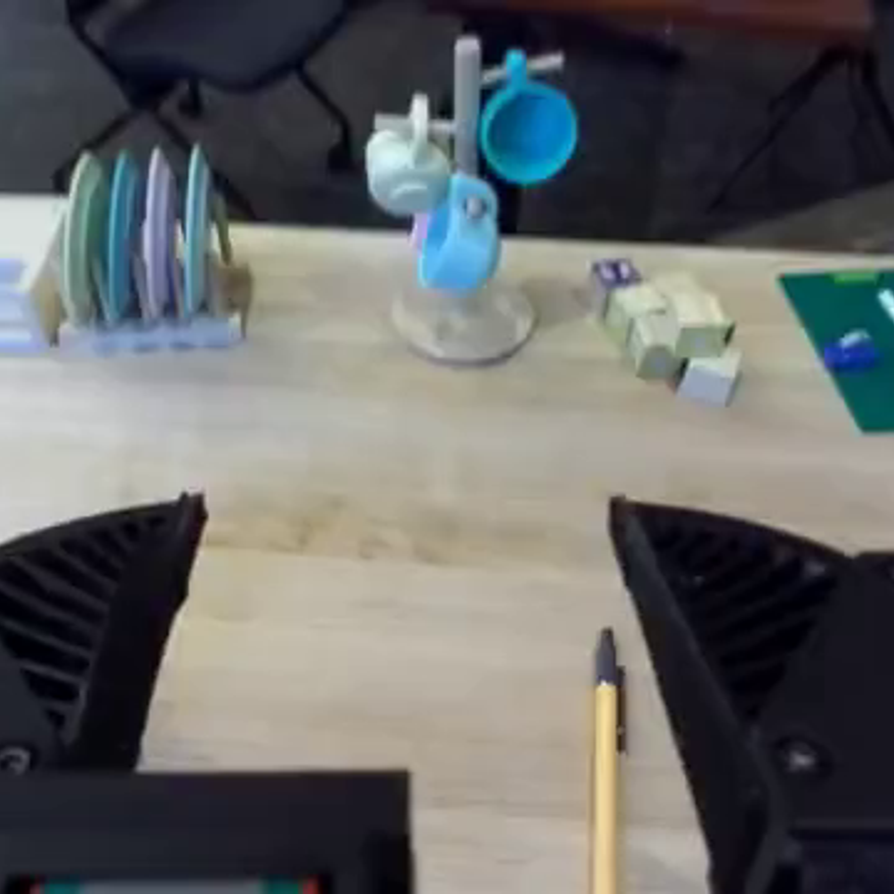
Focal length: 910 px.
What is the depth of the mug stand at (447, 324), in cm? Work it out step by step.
Physical size ≈ 10.0 cm
Opposite edges: (396, 329), (535, 317)
Size in the image = √((535 − 396)² + (329 − 317)²) = 140 px
Distance from the camera = focal length × physical size ÷ size in the image = 910 × 10.0 ÷ 140 = 65.0 cm
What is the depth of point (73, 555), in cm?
15.9
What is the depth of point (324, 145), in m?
2.44
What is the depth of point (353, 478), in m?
0.56
